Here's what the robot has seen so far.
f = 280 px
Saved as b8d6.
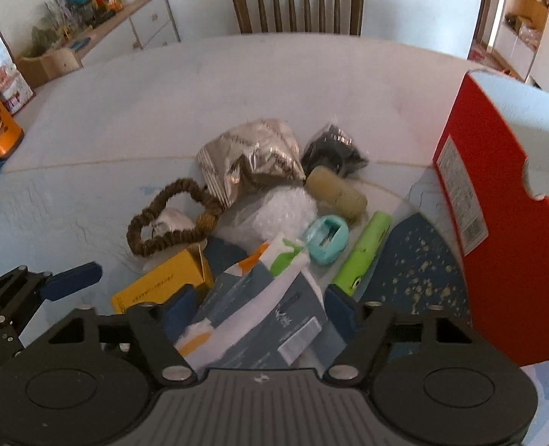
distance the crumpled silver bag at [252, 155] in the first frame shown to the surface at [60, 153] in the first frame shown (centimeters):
32.2
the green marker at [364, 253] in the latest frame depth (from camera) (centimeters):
19.7
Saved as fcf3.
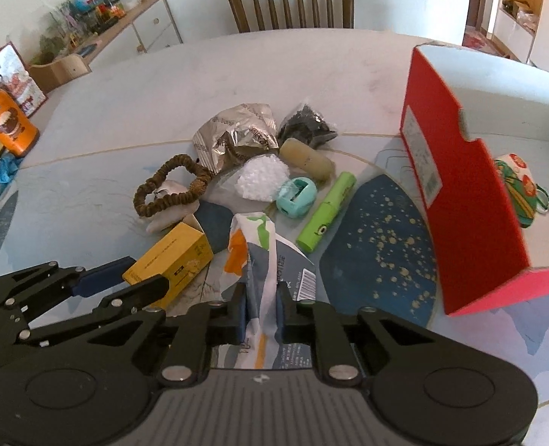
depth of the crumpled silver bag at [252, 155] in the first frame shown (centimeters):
21.6
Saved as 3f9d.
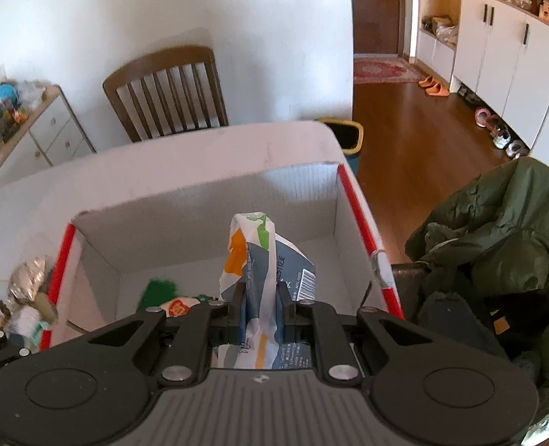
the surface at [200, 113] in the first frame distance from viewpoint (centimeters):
31.8
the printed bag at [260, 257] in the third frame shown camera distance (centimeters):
13.9
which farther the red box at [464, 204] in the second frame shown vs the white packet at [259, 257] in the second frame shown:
red box
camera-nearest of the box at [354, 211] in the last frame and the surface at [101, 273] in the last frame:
box at [354, 211] in the last frame
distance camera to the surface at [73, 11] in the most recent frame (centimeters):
66.1
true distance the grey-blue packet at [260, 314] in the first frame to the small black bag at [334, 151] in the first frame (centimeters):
15.6
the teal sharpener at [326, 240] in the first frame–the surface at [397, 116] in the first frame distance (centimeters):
19.1
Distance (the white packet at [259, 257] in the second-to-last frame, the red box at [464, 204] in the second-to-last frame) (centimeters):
14.5
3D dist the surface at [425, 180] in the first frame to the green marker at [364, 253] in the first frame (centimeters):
11.3
